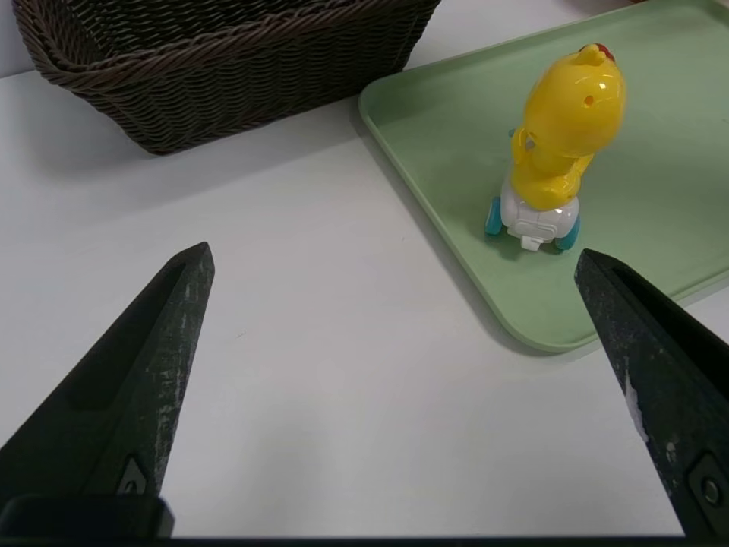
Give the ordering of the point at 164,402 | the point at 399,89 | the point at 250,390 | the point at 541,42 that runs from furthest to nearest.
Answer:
the point at 541,42, the point at 399,89, the point at 250,390, the point at 164,402

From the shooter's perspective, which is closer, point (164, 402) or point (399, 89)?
point (164, 402)

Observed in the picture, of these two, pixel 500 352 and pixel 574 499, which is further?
pixel 500 352

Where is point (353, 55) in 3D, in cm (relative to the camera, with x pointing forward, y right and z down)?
(36.8, -0.8, -16.4)

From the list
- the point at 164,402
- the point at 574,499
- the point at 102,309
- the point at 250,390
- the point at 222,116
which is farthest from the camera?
the point at 222,116

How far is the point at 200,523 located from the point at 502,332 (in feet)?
0.640

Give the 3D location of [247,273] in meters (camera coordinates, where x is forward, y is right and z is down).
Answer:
(0.320, -0.077, 0.000)

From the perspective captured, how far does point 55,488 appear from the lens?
0.060 metres

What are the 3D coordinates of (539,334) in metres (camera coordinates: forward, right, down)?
(0.293, 0.104, 0.036)

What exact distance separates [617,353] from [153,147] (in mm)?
354

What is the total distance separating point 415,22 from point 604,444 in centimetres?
31.0

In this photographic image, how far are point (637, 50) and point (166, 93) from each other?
40.8cm

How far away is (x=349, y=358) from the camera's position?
287mm

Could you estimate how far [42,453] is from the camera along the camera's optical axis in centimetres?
6.4

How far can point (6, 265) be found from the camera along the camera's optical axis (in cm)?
32.3

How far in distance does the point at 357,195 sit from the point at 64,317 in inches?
8.20

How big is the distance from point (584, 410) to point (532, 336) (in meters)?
0.049

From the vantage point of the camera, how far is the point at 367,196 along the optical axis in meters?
0.355

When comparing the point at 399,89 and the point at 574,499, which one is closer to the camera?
the point at 574,499

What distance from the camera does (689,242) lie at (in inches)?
12.95

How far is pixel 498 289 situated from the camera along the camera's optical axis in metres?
0.309

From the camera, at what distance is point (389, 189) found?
0.359 metres

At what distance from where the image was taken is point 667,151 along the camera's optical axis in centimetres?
37.6
